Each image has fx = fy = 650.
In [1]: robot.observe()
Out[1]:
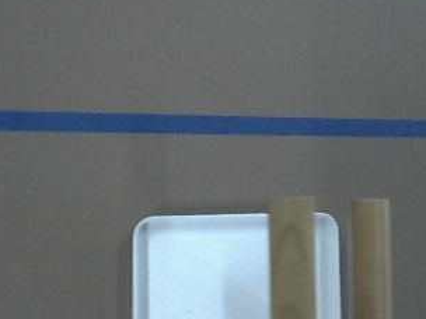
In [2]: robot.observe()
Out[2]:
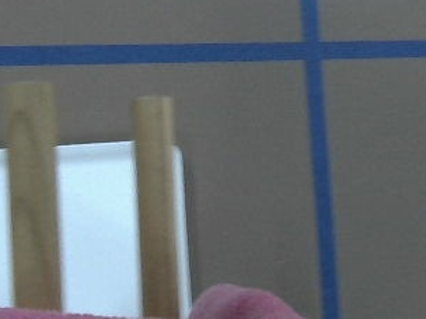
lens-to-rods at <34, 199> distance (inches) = 7
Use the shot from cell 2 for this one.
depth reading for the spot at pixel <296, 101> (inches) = 14
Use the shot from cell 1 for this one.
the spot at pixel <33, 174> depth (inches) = 12
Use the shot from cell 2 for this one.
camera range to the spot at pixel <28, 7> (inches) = 13
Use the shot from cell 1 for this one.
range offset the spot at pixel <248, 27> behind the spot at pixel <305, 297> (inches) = 6
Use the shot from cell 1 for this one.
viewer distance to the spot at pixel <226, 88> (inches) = 14
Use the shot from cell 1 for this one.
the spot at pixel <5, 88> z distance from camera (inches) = 13
